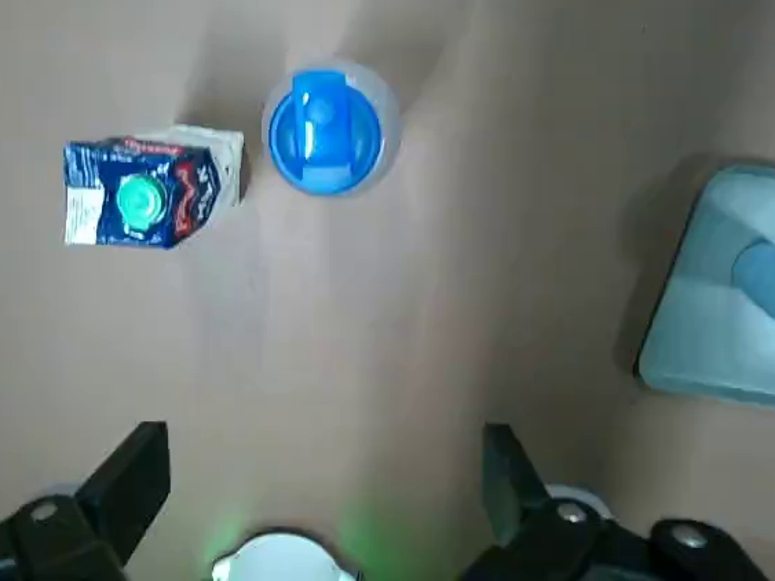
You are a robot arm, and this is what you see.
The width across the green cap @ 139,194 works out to 3.4 centimetres.
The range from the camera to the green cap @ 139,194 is 36.1 centimetres.
